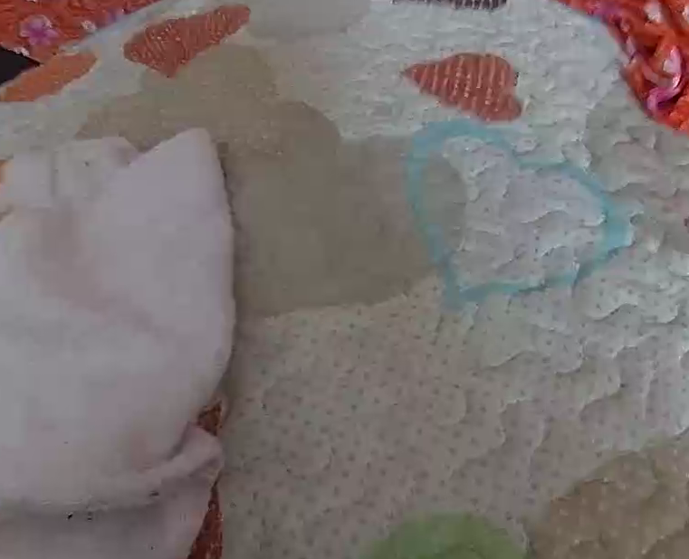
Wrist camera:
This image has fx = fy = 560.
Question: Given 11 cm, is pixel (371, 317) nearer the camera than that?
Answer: No

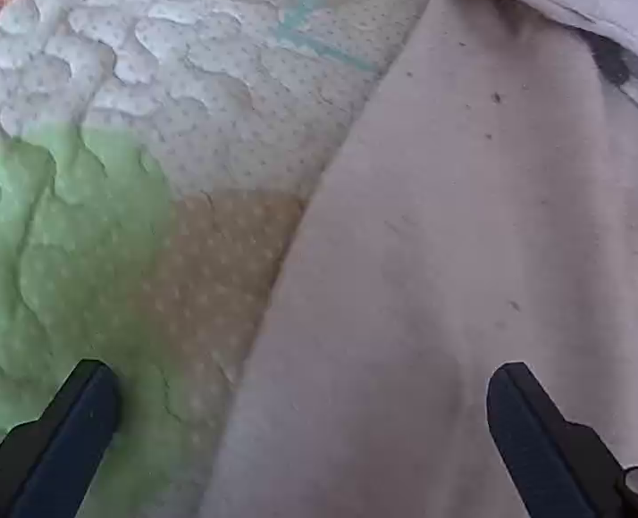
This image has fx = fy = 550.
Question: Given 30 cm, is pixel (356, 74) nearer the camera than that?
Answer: Yes

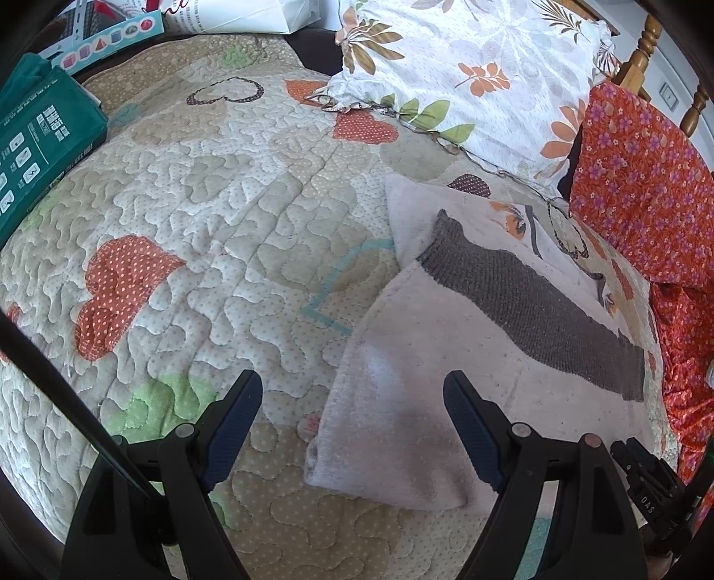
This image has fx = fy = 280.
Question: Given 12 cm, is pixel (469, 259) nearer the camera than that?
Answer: No

